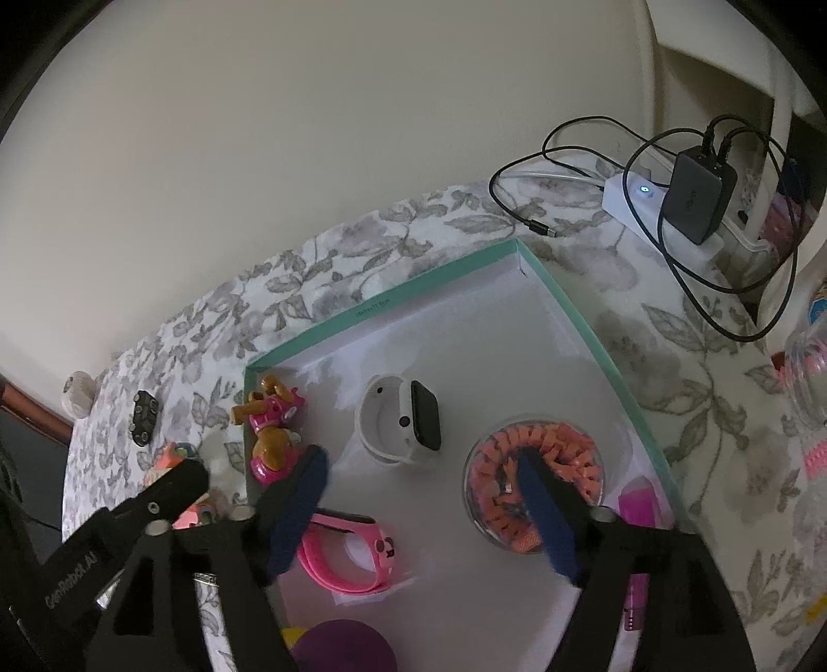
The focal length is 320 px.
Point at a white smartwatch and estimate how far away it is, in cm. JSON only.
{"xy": [412, 421], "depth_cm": 15.5}
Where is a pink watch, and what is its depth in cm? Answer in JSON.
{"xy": [337, 521], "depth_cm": 15.6}
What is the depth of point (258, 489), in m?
0.177
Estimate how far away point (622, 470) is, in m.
0.140
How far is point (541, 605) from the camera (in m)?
0.120
